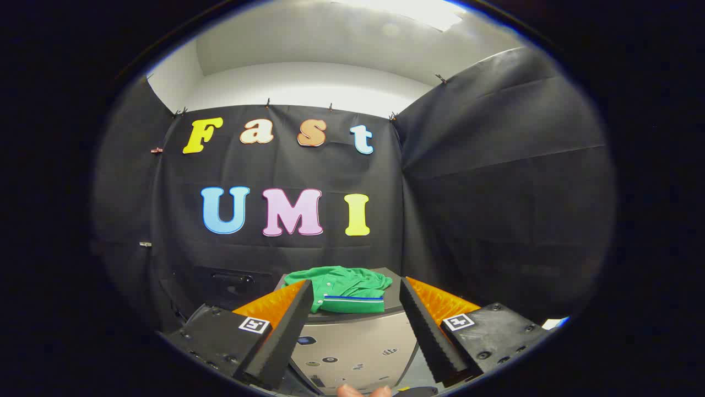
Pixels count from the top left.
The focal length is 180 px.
**Where in the image do you see the green garment, and how far from the camera (in mm)?**
(344,286), 376mm

